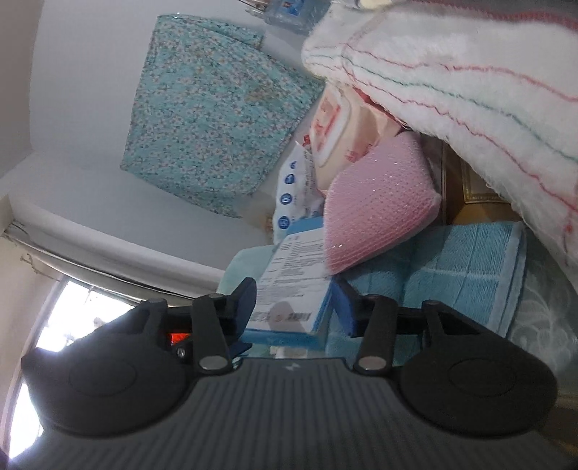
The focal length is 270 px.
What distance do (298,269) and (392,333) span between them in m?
0.102

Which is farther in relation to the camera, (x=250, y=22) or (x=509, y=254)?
(x=250, y=22)

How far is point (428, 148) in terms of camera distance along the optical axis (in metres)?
0.165

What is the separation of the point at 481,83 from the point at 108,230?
191.3 cm

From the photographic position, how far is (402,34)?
4.65 inches

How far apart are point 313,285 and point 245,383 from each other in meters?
0.110

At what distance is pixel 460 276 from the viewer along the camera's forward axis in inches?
4.44

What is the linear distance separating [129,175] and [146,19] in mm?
1211

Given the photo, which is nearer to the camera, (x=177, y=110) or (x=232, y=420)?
(x=232, y=420)

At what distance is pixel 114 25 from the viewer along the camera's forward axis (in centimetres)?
109.8

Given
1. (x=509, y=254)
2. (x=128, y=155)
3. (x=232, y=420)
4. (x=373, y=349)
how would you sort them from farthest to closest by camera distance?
(x=128, y=155) → (x=509, y=254) → (x=373, y=349) → (x=232, y=420)

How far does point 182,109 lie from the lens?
1.561 meters

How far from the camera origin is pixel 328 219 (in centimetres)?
16.7

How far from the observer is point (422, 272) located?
0.138 metres

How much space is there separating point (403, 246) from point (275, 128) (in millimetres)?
1645

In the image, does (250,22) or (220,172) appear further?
(220,172)

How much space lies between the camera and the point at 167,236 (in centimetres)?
166.7

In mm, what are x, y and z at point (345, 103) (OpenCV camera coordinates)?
(44, -100, 211)

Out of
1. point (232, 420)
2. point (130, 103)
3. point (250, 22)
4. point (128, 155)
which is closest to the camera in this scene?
point (232, 420)

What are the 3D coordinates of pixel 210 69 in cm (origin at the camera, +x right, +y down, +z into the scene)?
(-51.5, -93.3, 141.8)

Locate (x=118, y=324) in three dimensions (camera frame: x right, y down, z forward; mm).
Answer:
(-53, 31, 64)

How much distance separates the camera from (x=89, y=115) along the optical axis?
4.809ft
